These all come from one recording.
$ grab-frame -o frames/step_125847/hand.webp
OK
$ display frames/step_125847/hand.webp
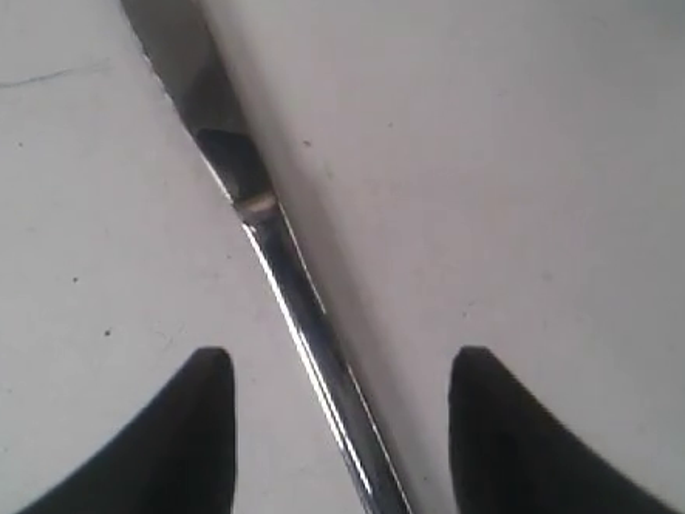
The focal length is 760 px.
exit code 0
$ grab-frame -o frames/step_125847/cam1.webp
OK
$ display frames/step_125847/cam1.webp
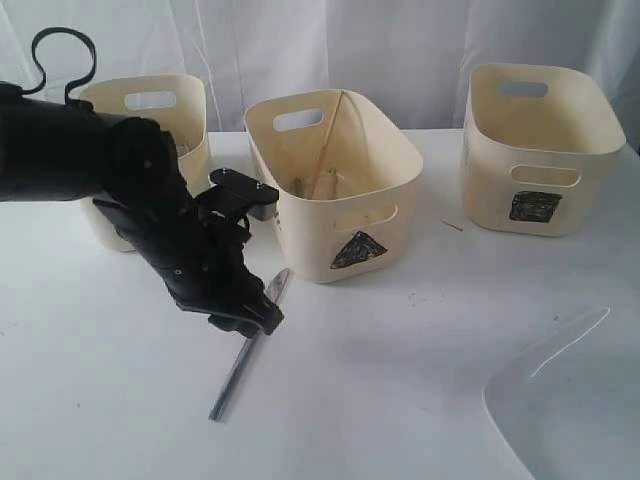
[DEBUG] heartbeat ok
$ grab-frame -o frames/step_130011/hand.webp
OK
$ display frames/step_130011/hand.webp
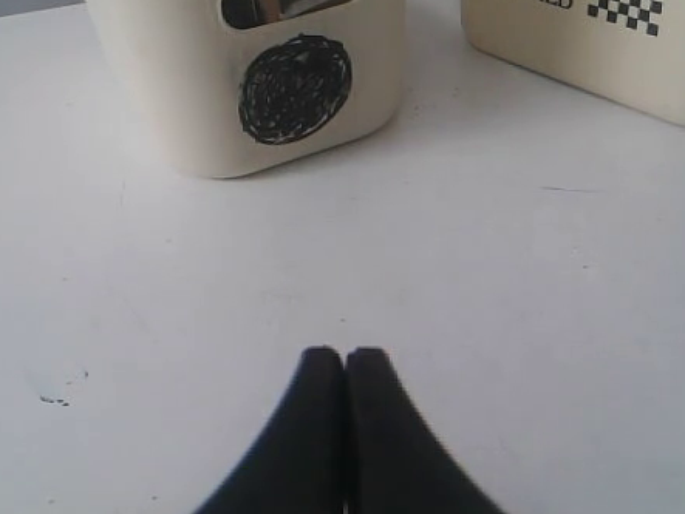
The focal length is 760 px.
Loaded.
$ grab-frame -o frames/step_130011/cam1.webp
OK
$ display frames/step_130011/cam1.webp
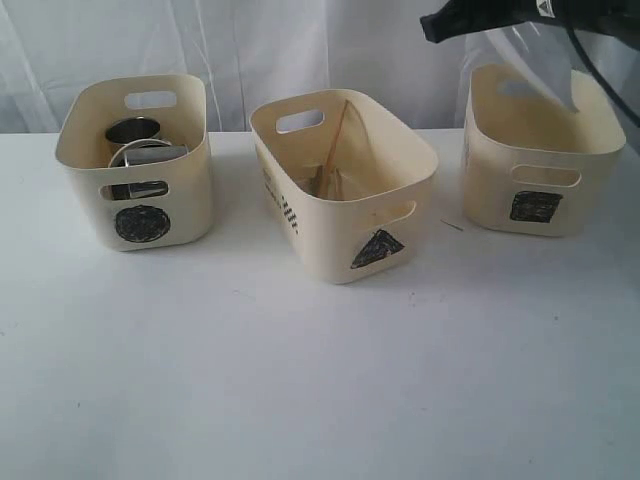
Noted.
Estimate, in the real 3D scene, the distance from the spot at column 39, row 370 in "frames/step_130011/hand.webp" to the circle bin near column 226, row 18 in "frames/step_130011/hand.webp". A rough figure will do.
Roughly 7 inches in a straight line.
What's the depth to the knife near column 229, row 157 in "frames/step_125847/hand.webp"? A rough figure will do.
7 inches.
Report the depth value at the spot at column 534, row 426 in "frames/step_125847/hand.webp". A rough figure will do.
It's roughly 4 inches from the lens.
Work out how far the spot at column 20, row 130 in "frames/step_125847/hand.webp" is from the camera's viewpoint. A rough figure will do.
Around 7 inches.
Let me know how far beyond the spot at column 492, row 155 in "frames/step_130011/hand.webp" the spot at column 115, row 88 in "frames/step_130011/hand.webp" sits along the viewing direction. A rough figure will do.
The spot at column 115, row 88 in "frames/step_130011/hand.webp" sits 4 inches further back.
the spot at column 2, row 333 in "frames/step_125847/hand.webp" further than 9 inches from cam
No.
